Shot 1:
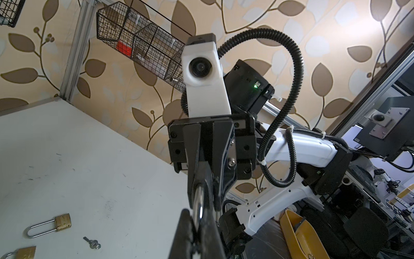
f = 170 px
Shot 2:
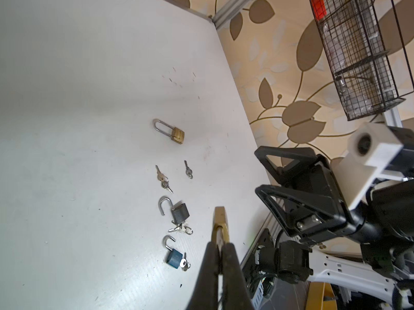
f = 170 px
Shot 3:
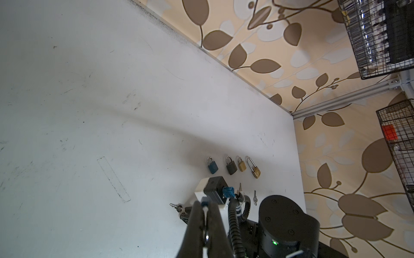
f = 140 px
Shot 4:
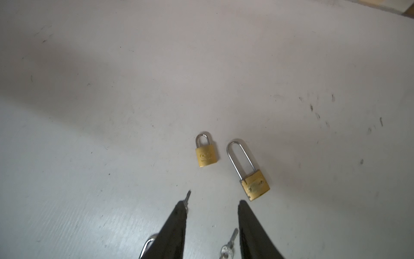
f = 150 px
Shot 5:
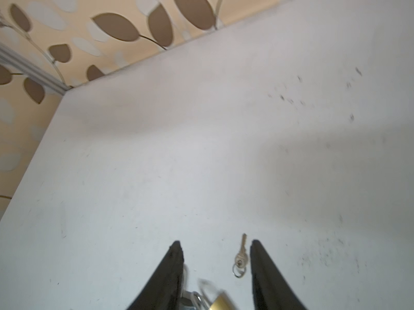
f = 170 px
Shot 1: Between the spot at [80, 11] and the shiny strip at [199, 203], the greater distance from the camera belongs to the spot at [80, 11].
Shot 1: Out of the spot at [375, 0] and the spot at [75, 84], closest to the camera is the spot at [375, 0].
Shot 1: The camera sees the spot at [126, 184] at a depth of 54.2 centimetres.
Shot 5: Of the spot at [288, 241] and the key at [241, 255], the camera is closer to the key at [241, 255].
